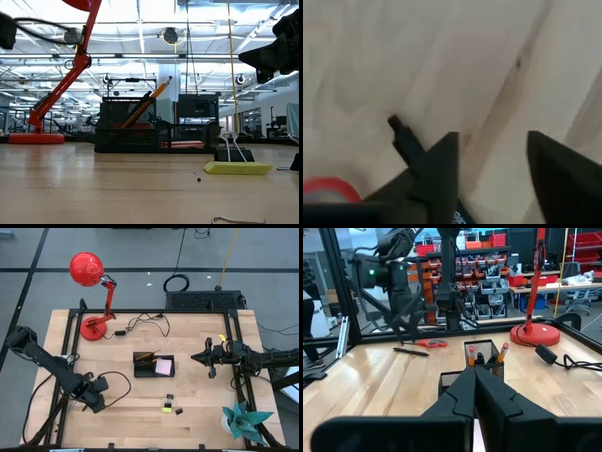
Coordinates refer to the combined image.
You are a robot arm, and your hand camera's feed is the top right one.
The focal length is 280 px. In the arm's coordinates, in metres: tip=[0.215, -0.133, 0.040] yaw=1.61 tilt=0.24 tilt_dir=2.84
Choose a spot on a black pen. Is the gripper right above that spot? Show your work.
Black pen: at (414, 148)
Where the gripper would land: (475, 113)
Gap right in the image: about -0.036 m
Gap up in the image: about -0.018 m
Image right, in the arm's axes = (cos(yaw), sin(yaw)) = (cos(1.61), sin(1.61)) = (-0.039, 0.999)
Image up, in the arm's axes = (-sin(yaw), cos(yaw)) = (-0.999, -0.039)
Move = gap right * image right + gap up * image up = -0.036 * (-0.039, 0.999) + (-0.018) * (-0.999, -0.039) = (0.019, -0.035) m
Target = tip + move = (0.215, -0.133) + (0.019, -0.035) = (0.234, -0.168) m
Distance to move = sqrt(0.019^2 + (-0.035)^2) = 0.040 m
Lined up (within 0.02 m)? 0.040 >= 0.02, so no
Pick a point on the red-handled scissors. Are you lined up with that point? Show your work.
Red-handled scissors: at (305, 191)
Where the gripper would land: (475, 113)
Gap right in the image: about -0.096 m
Gap up in the image: about -0.040 m
Image right, in the arm's axes = (cos(yaw), sin(yaw)) = (cos(1.61), sin(1.61)) = (-0.039, 0.999)
Image up, in the arm's axes = (-sin(yaw), cos(yaw)) = (-0.999, -0.039)
Move = gap right * image right + gap up * image up = -0.096 * (-0.039, 0.999) + (-0.040) * (-0.999, -0.039) = (0.044, -0.094) m
Target = tip + move = (0.215, -0.133) + (0.044, -0.094) = (0.259, -0.227) m
Distance to move = sqrt(0.044^2 + (-0.094)^2) = 0.104 m
Lined up (within 0.02 m)? 0.104 >= 0.02, so no
